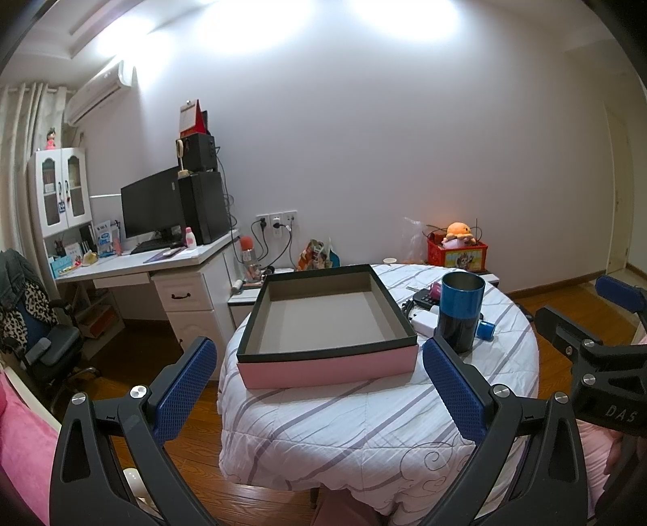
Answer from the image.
[request] What's the range from the camera to pixel <195, 198>, in inches? Just the number.
[reply] 42.9
[request] What's the range from the camera to the striped white cloth at <364, 416>, in inches? Just the number.
[reply] 9.6
[request] What's the range from the camera to pixel <316, 251>, in inches? Just the number.
[reply] 54.7
[request] What's the range from the camera to the white desk at <161, 263>, in inches? Just the number.
[reply] 38.6
